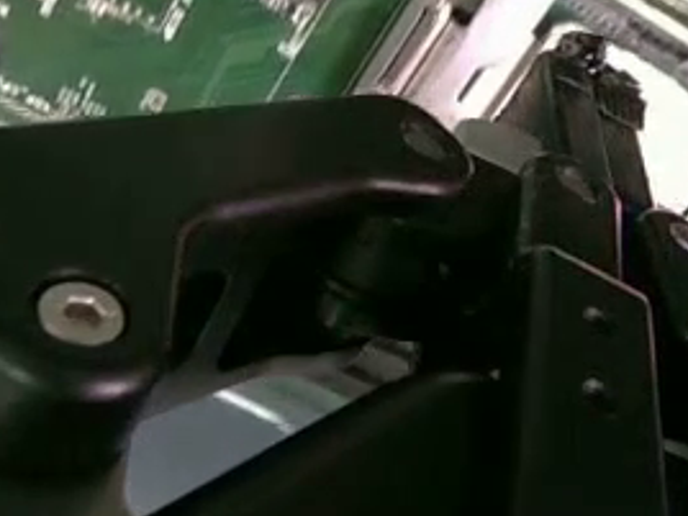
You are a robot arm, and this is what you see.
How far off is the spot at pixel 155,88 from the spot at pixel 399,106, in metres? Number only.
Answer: 0.097
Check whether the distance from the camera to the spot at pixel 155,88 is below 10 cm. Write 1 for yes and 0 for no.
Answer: 0
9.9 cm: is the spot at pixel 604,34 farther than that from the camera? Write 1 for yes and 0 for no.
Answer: 1
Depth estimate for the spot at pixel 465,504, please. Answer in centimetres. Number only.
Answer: 7.7
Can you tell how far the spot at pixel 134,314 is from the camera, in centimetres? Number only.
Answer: 7.7
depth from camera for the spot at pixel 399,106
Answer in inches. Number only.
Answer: 4.5
